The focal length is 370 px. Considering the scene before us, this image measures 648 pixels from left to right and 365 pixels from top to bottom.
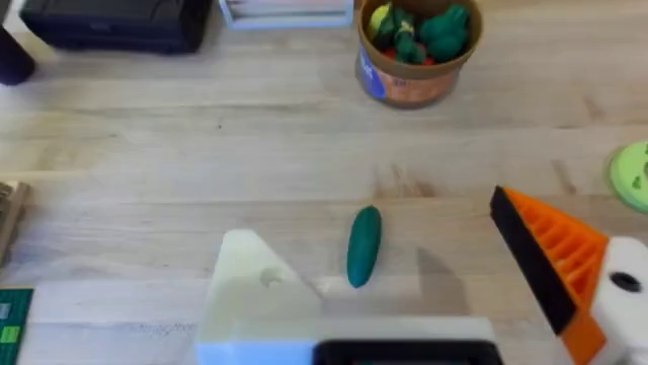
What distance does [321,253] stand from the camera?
0.424 m

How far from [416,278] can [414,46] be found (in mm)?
259

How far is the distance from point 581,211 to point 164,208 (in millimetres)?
496

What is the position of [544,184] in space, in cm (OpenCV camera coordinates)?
(26.9, -0.3, 44.4)

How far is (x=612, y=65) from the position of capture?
0.502m

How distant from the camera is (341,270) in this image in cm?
41.7

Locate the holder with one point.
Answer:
(253, 289)

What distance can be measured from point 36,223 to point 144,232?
5.36 inches

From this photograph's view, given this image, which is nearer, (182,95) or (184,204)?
(184,204)

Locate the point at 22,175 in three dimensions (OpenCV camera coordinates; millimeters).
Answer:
(-383, -13, 473)

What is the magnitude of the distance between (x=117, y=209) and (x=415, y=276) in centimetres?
36.4

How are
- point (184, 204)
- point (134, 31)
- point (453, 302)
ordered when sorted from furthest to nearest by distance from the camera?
point (134, 31) > point (184, 204) > point (453, 302)

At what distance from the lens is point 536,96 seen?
0.488 metres

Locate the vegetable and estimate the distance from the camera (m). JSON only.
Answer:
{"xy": [363, 246], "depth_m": 0.397}

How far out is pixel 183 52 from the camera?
0.525 metres

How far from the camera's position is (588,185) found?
44.2 centimetres

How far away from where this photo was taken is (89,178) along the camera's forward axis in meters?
0.467

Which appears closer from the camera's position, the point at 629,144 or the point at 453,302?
the point at 453,302

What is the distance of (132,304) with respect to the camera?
413mm
